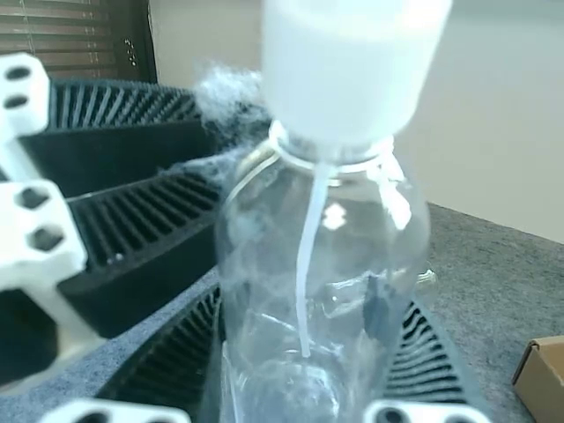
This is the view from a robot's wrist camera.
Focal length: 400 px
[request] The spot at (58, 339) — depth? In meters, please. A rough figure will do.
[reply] 0.08 m
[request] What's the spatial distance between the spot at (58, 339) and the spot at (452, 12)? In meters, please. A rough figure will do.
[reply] 0.46 m
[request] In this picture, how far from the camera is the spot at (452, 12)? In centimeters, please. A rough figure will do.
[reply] 41 cm
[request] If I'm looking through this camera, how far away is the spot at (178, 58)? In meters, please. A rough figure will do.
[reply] 0.72 m
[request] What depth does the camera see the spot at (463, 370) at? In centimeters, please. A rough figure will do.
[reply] 9 cm
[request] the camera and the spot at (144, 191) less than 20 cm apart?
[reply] yes
